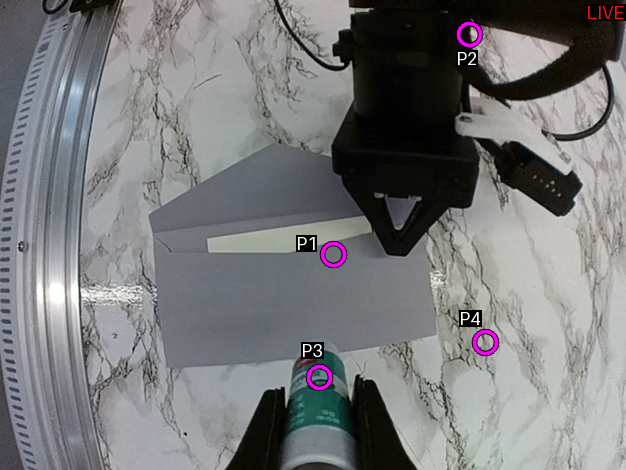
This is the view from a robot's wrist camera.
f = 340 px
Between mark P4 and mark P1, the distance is 6.1 inches.
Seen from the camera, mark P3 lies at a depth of 3.7 inches.
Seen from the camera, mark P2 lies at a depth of 4.7 inches.
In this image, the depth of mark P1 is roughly 10.3 inches.
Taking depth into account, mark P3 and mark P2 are 5.8 inches apart.
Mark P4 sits 9.9 inches from the camera.
